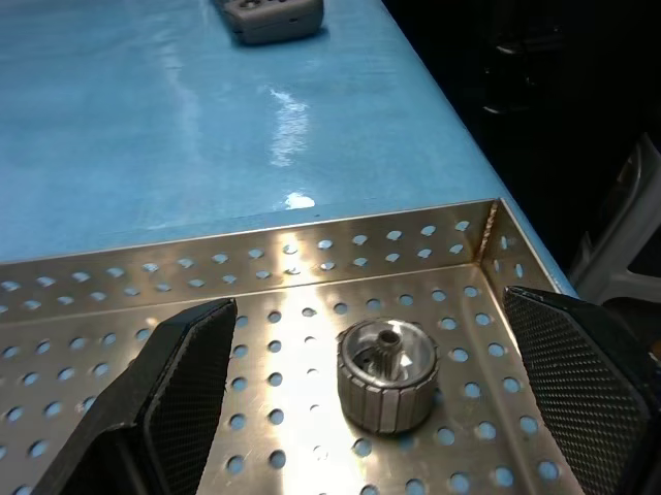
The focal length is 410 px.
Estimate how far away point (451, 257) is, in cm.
20.4
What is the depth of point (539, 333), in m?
0.09
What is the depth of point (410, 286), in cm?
20.2
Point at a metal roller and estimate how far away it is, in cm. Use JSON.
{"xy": [386, 356], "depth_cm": 14.9}
